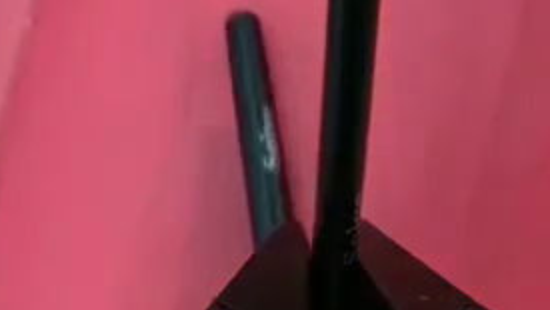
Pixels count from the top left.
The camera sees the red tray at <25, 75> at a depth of 0.19 m.
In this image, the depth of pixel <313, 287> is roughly 0.08 m.
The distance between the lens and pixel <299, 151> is 0.18 m.
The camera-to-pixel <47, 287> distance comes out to 0.19 m.
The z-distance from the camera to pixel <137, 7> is 0.19 m.
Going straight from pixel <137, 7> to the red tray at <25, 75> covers 0.04 m.
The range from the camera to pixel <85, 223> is 0.19 m.
